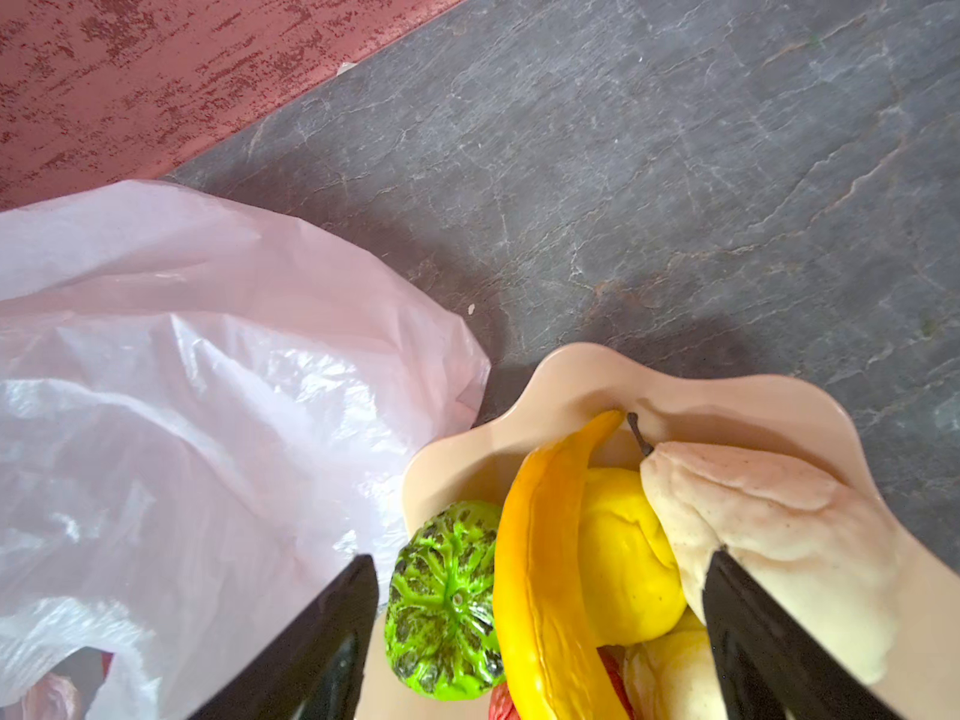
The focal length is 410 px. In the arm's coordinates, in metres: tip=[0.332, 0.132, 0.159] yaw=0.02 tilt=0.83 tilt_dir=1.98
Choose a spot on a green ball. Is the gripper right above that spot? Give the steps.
Green ball: pixel (447, 611)
Where the gripper would land: (602, 537)
Error right in the picture ~ -0.058 m
Error up in the picture ~ -0.025 m
Picture right, in the arm's axes = (cos(yaw), sin(yaw)) = (cos(0.02), sin(0.02)) = (1.000, 0.020)
Picture up, in the arm's axes = (-sin(yaw), cos(yaw)) = (-0.020, 1.000)
Move = error right * picture right + error up * picture up = -0.058 * (1.000, 0.020) + (-0.025) * (-0.020, 1.000) = (-0.058, -0.026) m
New position = tip + move = (0.332, 0.132) + (-0.058, -0.026) = (0.274, 0.106) m
Length of the move = sqrt((-0.058)**2 + (-0.026)**2) = 0.064 m
Lined up (within 0.02 m)? 0.064 >= 0.02, so no
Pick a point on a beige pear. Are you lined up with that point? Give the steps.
Beige pear: pixel (777, 518)
Where the gripper would land: (602, 537)
Error right in the picture ~ 0.060 m
Error up in the picture ~ 0.010 m
Picture right, in the arm's axes = (cos(yaw), sin(yaw)) = (cos(0.02), sin(0.02)) = (1.000, 0.020)
Picture up, in the arm's axes = (-sin(yaw), cos(yaw)) = (-0.020, 1.000)
Move = error right * picture right + error up * picture up = 0.060 * (1.000, 0.020) + 0.010 * (-0.020, 1.000) = (0.060, 0.011) m
New position = tip + move = (0.332, 0.132) + (0.060, 0.011) = (0.392, 0.143) m
Length of the move = sqrt(0.060**2 + 0.011**2) = 0.061 m
Lined up (within 0.02 m)? 0.061 >= 0.02, so no
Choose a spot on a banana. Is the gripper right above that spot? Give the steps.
Banana: pixel (546, 548)
Where the gripper would land: (602, 537)
Error right in the picture ~ -0.013 m
Error up in the picture ~ 0.000 m
Picture right, in the arm's axes = (cos(yaw), sin(yaw)) = (cos(0.02), sin(0.02)) = (1.000, 0.020)
Picture up, in the arm's axes = (-sin(yaw), cos(yaw)) = (-0.020, 1.000)
Move = error right * picture right + error up * picture up = -0.013 * (1.000, 0.020) + 0.000 * (-0.020, 1.000) = (-0.013, 0.000) m
New position = tip + move = (0.332, 0.132) + (-0.013, 0.000) = (0.319, 0.132) m
Length of the move = sqrt((-0.013)**2 + 0.000**2) = 0.013 m
Lined up (within 0.02 m)? 0.013 < 0.02, so yes
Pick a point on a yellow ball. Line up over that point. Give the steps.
Yellow ball: pixel (627, 561)
Where the gripper would land: (602, 537)
Error right in the picture ~ 0.008 m
Error up in the picture ~ -0.008 m
Picture right, in the arm's axes = (cos(yaw), sin(yaw)) = (cos(0.02), sin(0.02)) = (1.000, 0.020)
Picture up, in the arm's axes = (-sin(yaw), cos(yaw)) = (-0.020, 1.000)
Move = error right * picture right + error up * picture up = 0.008 * (1.000, 0.020) + (-0.008) * (-0.020, 1.000) = (0.008, -0.008) m
New position = tip + move = (0.332, 0.132) + (0.008, -0.008) = (0.340, 0.124) m
Length of the move = sqrt(0.008**2 + (-0.008)**2) = 0.011 m
Lined up before moving (within 0.02 m)? 0.011 < 0.02, so yes
